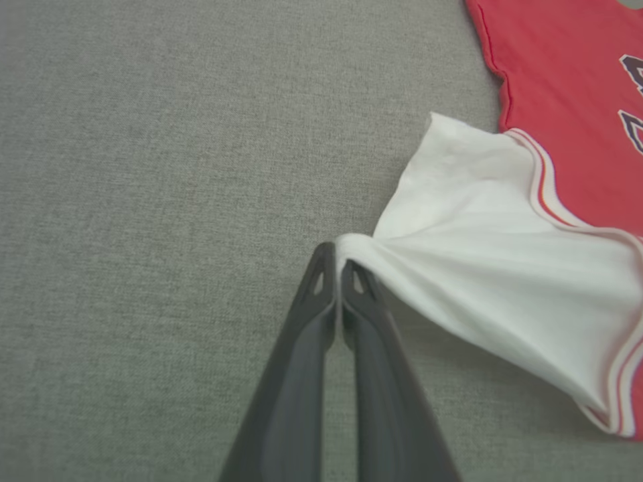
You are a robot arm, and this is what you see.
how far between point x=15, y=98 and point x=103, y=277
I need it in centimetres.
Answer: 12.0 cm
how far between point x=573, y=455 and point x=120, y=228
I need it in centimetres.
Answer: 20.7 cm
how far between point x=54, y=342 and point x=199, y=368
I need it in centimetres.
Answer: 5.6 cm
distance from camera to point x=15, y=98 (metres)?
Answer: 0.164 m
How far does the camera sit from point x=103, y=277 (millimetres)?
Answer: 132 mm
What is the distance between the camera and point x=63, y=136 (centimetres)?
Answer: 15.6 cm
